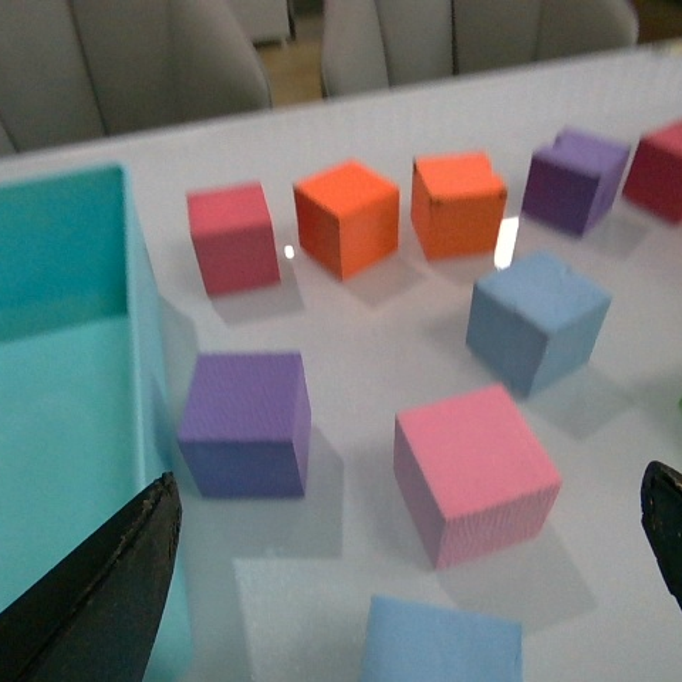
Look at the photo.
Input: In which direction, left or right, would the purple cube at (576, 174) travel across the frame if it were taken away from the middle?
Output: right
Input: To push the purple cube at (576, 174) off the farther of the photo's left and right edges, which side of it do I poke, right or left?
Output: right
